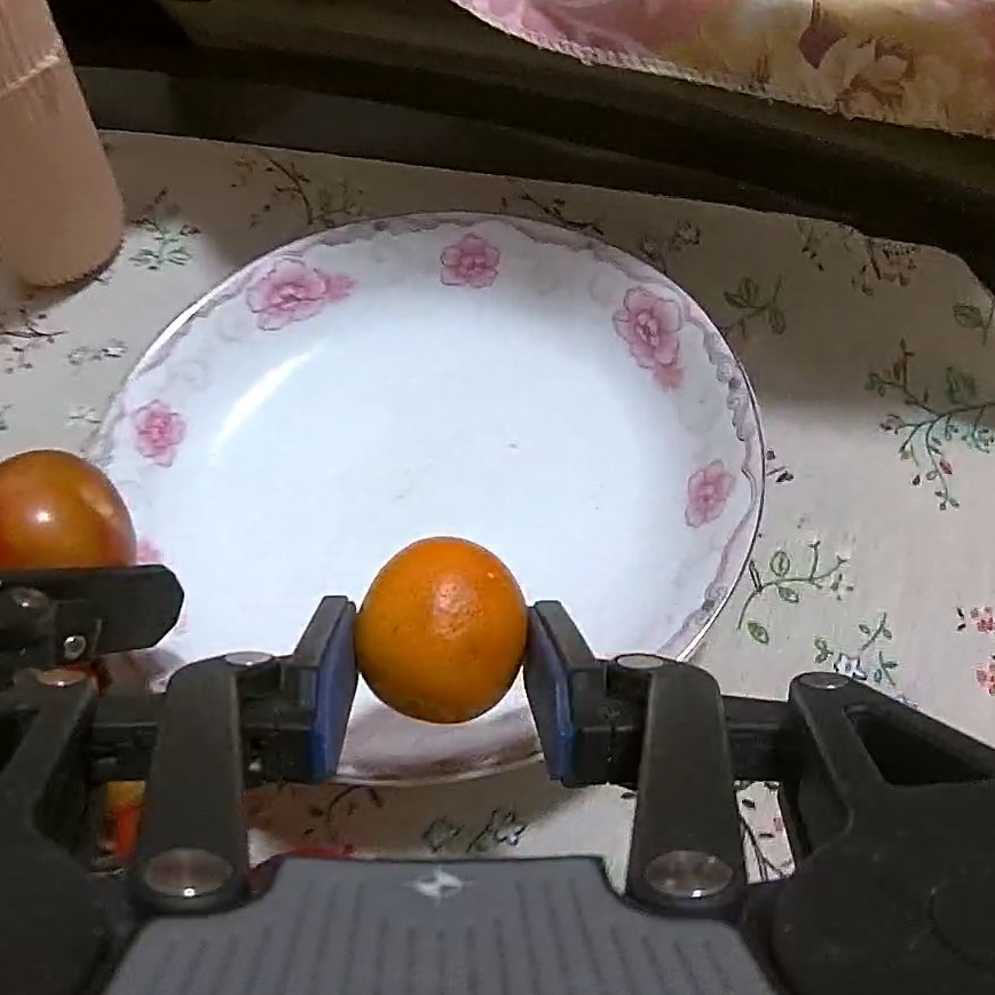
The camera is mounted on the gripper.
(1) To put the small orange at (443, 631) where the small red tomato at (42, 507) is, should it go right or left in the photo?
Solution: left
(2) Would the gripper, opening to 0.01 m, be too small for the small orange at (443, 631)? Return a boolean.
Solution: true
